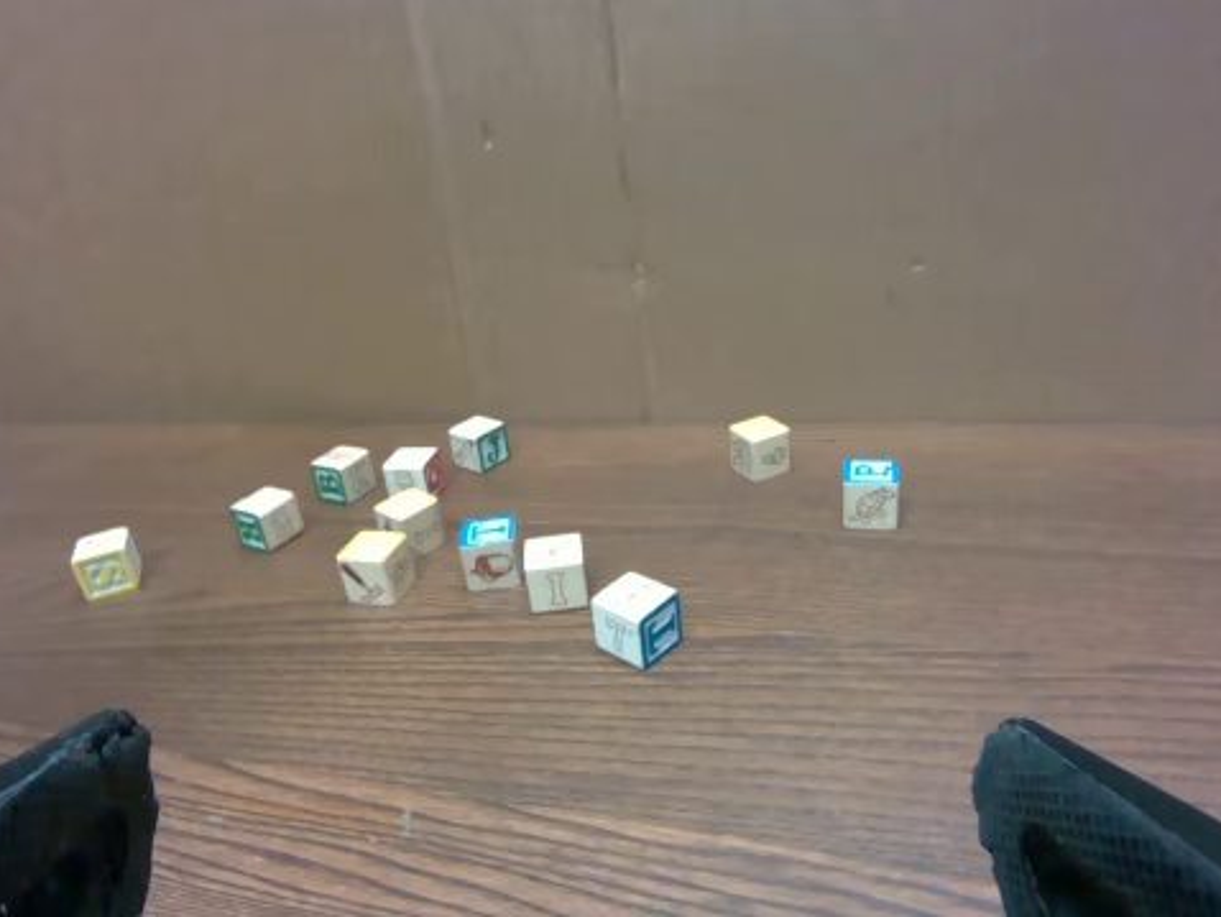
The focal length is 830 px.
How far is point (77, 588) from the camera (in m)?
0.529
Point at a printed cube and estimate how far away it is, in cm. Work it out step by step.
Pixel: (637, 601)
Endpoints: (637, 573), (637, 665)
Apparent span = 665 - 573 = 92 px
Physical span ≈ 4.4 cm
Depth = focal length × physical span / apparent span = 830 × 4.4 / 92 = 39.7 cm
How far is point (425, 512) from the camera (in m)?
0.503
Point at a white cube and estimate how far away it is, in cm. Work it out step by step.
Pixel: (872, 496)
Endpoints: (872, 458), (872, 527)
Apparent span = 527 - 458 = 69 px
Physical span ≈ 3.9 cm
Depth = focal length × physical span / apparent span = 830 × 3.9 / 69 = 46.9 cm
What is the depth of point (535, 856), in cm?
30.4
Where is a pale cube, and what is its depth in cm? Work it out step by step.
Pixel: (376, 558)
Endpoints: (338, 568), (415, 568)
Apparent span = 415 - 338 = 77 px
Physical span ≈ 4.2 cm
Depth = focal length × physical span / apparent span = 830 × 4.2 / 77 = 45.3 cm
